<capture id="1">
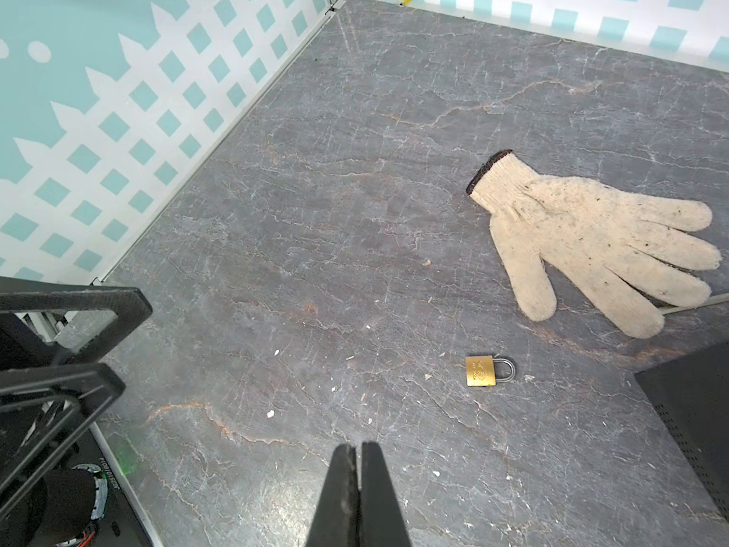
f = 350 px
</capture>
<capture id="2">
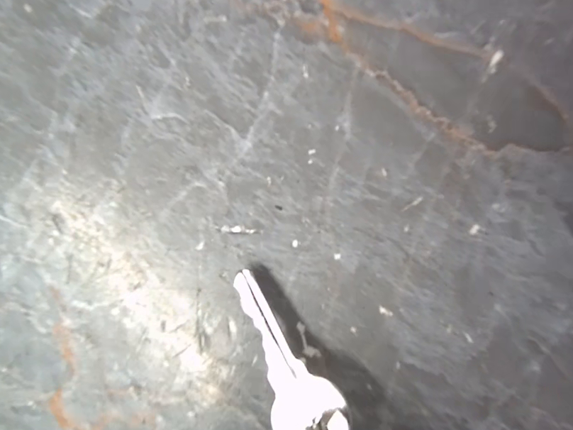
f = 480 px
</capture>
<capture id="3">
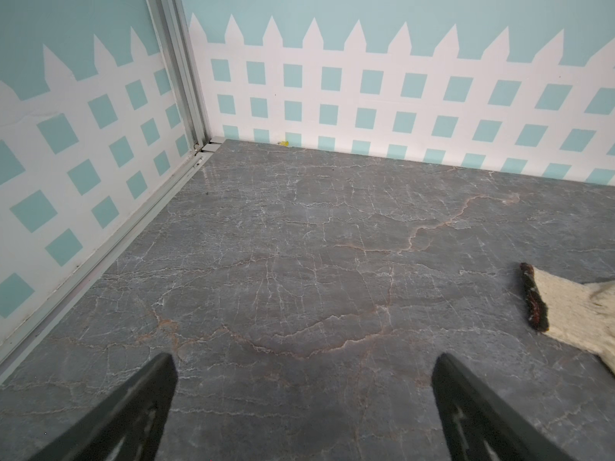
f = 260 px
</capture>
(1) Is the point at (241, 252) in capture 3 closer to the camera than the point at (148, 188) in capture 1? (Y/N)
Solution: Y.
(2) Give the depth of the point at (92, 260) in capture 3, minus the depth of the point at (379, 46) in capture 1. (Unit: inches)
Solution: -9.0
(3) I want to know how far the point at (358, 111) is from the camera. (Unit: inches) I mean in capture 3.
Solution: 16.0
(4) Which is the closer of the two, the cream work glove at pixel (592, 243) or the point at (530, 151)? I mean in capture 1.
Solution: cream work glove at pixel (592, 243)
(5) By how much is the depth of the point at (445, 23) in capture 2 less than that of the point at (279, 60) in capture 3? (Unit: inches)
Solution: 11.1
